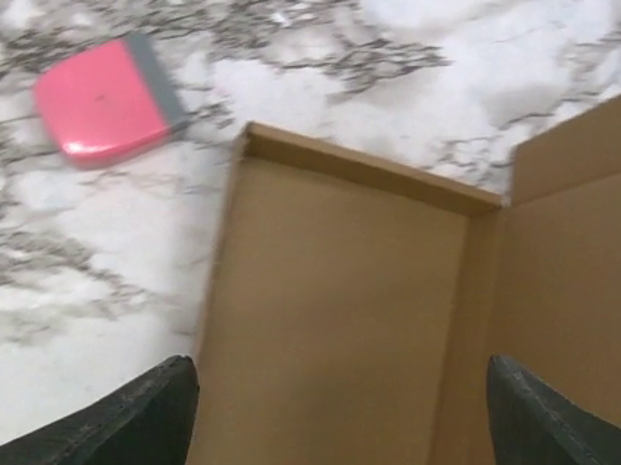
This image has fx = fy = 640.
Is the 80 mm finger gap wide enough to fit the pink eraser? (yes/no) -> Yes
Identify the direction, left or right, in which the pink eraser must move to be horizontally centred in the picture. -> Right
